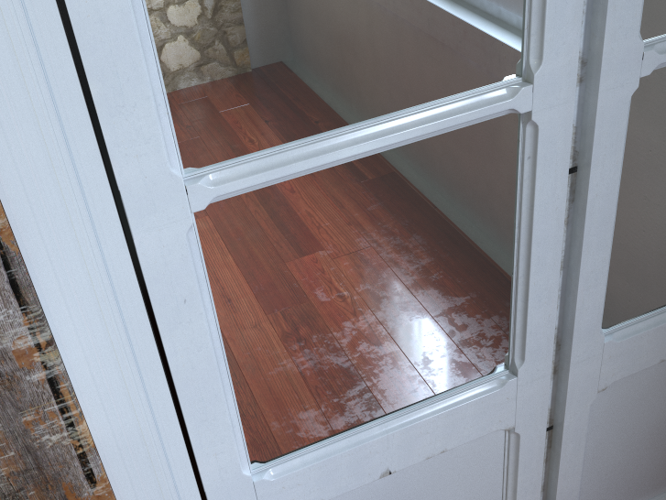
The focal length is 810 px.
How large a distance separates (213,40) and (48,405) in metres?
0.42

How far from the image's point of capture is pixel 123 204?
0.77 m

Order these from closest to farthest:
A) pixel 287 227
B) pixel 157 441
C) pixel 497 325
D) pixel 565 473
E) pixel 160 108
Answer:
1. pixel 160 108
2. pixel 287 227
3. pixel 157 441
4. pixel 497 325
5. pixel 565 473

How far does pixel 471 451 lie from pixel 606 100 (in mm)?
570

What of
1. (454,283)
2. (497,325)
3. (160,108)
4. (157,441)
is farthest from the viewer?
(497,325)

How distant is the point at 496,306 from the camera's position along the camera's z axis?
3.57 ft

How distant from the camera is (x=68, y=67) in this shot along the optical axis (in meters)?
0.69

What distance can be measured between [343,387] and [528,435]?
361mm

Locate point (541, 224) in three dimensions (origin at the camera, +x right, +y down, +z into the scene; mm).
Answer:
(261, -32, 1022)

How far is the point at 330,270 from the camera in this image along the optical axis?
0.94 m

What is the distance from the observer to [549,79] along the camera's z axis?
0.90m

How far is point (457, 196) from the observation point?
96 cm

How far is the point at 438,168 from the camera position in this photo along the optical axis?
0.93m

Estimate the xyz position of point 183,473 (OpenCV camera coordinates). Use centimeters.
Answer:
(-18, 28, 100)

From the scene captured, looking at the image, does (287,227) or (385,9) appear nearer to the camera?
(385,9)

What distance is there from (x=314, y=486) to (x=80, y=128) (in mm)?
615

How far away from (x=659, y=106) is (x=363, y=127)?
41 centimetres

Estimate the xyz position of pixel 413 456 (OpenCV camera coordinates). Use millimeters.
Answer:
(115, 294, 1162)

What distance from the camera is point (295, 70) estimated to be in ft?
2.59

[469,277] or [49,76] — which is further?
[469,277]

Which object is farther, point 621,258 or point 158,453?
point 621,258

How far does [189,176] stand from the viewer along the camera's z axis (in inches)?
31.6

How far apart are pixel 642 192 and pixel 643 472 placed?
2.12 feet
